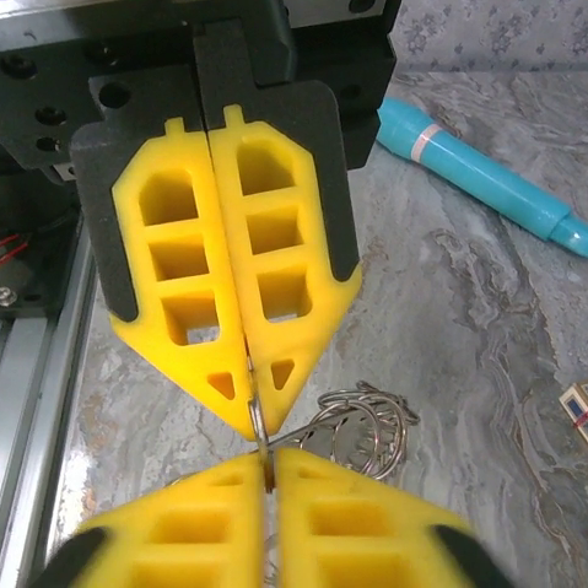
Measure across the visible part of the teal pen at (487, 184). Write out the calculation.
True size ~ 3.4 cm
Edges: (478, 199), (501, 164)
Size in pixels = sqrt((501 - 478)**2 + (199 - 164)**2) = 42 px
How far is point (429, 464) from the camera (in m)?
0.27
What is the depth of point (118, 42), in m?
0.09
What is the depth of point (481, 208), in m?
0.42
